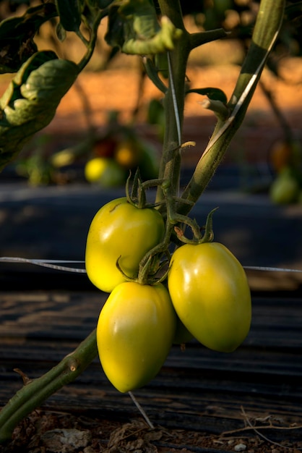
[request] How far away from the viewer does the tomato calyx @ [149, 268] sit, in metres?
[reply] 0.614m
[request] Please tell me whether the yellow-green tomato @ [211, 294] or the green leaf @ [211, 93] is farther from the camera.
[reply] the green leaf
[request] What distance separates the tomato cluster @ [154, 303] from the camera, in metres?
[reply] 0.605m
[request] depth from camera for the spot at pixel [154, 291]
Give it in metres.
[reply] 0.614m
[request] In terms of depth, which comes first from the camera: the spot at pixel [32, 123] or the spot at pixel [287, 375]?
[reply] the spot at pixel [32, 123]
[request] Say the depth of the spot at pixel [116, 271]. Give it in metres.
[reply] 0.622m
